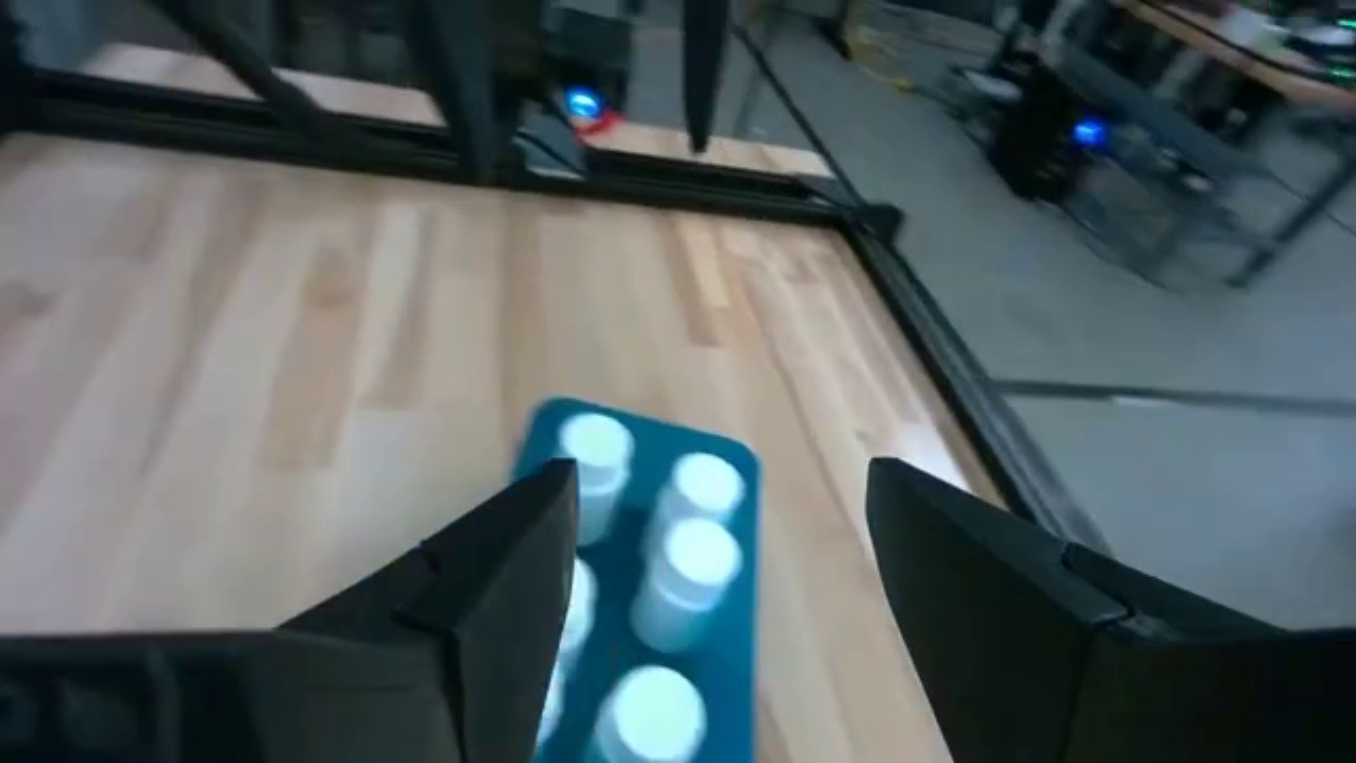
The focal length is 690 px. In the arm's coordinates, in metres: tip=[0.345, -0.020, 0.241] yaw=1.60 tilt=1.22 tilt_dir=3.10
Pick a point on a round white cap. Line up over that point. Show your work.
Round white cap: at (651, 723)
Going straight down, the gripper lands: below the image
Offset right in the image ≈ 0.017 m
Offset up in the image ≈ 0.040 m
Image right, in the arm's axes = (cos(yaw), sin(yaw)) = (cos(1.60), sin(1.60)) = (-0.029, 1.000)
Image up, in the arm's axes = (-sin(yaw), cos(yaw)) = (-1.000, -0.029)
Move = offset right × image right + offset up × image up = 0.017 × (-0.029, 1.000) + 0.040 × (-1.000, -0.029) = (-0.040, 0.016) m
New position = tip + move = (0.345, -0.020) + (-0.040, 0.016) = (0.305, -0.004) m
Distance to move = √((-0.040)² + 0.016²) = 0.043 m
Lined up already (within 0.02 m)? 0.043 ≥ 0.02, so no
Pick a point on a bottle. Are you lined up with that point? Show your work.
Bottle: at (693, 564)
Going straight down, the gripper lands: below the image
Offset right in the image ≈ 0.034 m
Offset up in the image ≈ 0.112 m
Image right, in the arm's axes = (cos(yaw), sin(yaw)) = (cos(1.60), sin(1.60)) = (-0.029, 1.000)
Image up, in the arm's axes = (-sin(yaw), cos(yaw)) = (-1.000, -0.029)
Move = offset right × image right + offset up × image up = 0.034 × (-0.029, 1.000) + 0.112 × (-1.000, -0.029) = (-0.113, 0.031) m
New position = tip + move = (0.345, -0.020) + (-0.113, 0.031) = (0.232, 0.011) m
Distance to move = √((-0.113)² + 0.031²) = 0.117 m
Lined up (within 0.02 m)? 0.117 ≥ 0.02, so no
